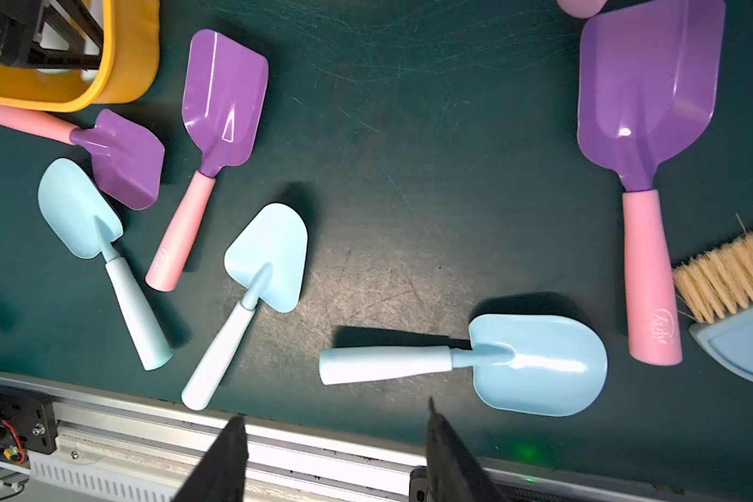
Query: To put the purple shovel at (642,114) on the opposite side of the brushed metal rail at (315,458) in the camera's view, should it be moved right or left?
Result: Left.
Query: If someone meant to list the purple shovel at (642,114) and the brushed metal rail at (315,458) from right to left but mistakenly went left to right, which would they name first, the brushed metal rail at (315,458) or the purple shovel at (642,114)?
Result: The brushed metal rail.
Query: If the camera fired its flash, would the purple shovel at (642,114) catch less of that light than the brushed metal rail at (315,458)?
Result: No.
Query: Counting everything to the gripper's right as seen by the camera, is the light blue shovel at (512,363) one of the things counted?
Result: Yes.
